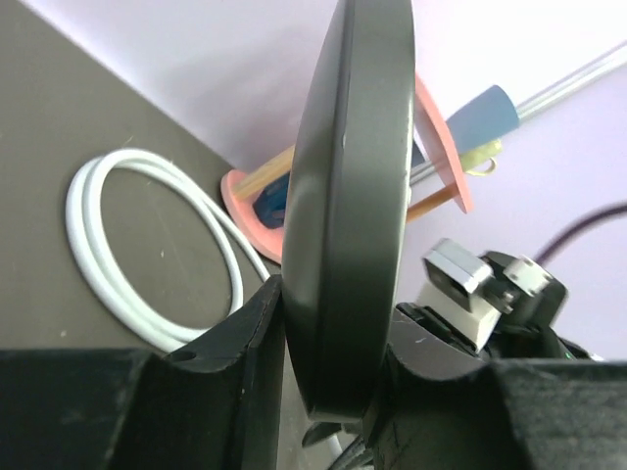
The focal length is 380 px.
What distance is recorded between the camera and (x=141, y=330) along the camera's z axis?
339 mm

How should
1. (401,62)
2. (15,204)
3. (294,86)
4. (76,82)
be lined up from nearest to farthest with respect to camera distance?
(401,62) → (15,204) → (76,82) → (294,86)

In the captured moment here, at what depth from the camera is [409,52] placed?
0.247 feet

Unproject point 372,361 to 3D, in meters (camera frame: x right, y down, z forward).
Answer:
(0.011, 0.026, 0.078)

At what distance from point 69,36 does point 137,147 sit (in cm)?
17.0

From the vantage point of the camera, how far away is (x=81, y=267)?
1.059 feet

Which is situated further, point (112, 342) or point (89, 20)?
point (89, 20)

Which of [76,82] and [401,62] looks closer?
[401,62]

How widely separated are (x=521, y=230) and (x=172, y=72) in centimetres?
78.3

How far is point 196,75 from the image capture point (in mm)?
630

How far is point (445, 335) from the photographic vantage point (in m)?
0.273

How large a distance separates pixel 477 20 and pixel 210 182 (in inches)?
23.04

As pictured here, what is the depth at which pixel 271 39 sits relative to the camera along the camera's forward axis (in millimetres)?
627

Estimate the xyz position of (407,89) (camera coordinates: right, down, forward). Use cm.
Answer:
(1.7, -2.8, 7.4)

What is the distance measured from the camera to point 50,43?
45.6 cm

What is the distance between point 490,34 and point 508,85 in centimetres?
18.1

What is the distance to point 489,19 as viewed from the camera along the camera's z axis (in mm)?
726

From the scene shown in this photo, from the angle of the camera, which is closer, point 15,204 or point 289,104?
point 15,204

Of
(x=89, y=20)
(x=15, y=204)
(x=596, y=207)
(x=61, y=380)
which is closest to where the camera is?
(x=61, y=380)

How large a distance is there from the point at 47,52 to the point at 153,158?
16.4cm

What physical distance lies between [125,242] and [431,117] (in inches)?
16.49

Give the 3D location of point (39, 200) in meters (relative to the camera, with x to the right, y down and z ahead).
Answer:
(-0.241, -0.031, 0.328)

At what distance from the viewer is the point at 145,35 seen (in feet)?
1.820
